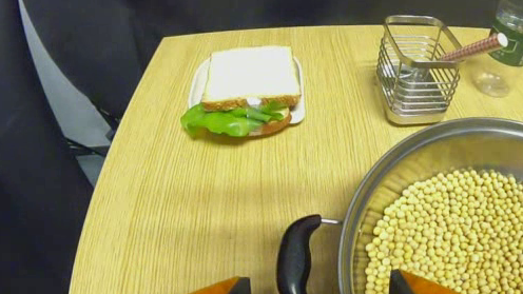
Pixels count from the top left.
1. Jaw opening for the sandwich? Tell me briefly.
I'd put it at 9.0 cm.
